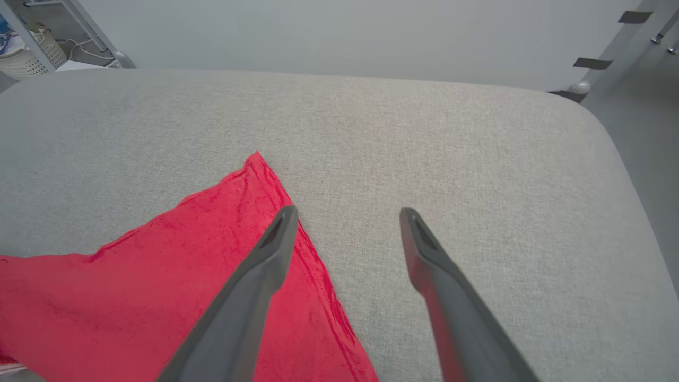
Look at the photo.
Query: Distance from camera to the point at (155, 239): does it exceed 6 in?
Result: Yes
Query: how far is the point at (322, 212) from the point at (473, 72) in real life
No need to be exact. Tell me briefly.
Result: The distance is about 20 in.
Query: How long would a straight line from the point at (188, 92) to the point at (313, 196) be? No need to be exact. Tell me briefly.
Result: It's about 11 in.
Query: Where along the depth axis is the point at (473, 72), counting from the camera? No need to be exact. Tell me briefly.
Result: Depth: 22 in.
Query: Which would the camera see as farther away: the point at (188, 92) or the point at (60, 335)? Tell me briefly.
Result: The point at (188, 92) is further away.
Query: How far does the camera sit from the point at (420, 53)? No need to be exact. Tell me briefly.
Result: Around 21 in.
